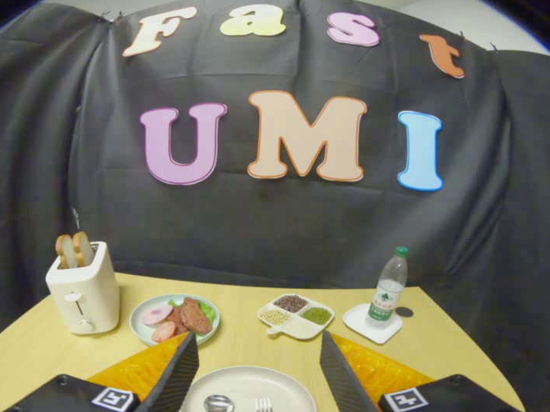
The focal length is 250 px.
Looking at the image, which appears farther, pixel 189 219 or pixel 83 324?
pixel 189 219

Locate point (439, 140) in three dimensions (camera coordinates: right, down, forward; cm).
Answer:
(55.7, -28.2, 71.1)

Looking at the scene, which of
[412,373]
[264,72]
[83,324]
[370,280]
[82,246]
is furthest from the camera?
[370,280]

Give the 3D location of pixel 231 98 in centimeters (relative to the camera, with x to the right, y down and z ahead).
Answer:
(-12.8, -38.3, 70.1)

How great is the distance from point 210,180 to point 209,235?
0.197 m

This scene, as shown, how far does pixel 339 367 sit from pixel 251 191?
680 mm

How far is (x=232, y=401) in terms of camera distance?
26.6 cm

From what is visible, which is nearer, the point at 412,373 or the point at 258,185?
the point at 412,373

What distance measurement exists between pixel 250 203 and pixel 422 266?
0.650m

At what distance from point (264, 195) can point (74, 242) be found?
1.782ft

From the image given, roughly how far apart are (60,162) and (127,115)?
353mm

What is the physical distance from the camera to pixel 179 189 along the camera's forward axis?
2.462 feet

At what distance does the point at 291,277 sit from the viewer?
2.602 ft

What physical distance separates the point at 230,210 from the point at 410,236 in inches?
23.61

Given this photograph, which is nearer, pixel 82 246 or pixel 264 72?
pixel 82 246

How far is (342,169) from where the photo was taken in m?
0.734

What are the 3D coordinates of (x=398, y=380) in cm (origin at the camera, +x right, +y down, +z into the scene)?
(5.4, 8.1, 7.1)

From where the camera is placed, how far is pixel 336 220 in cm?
76.2

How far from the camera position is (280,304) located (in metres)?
0.584

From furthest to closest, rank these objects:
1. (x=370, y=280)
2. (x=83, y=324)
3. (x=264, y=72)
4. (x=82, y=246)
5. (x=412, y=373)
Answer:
(x=370, y=280), (x=264, y=72), (x=82, y=246), (x=83, y=324), (x=412, y=373)

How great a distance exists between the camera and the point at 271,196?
754 millimetres

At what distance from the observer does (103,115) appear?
702 mm

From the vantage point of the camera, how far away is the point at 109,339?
37.9cm
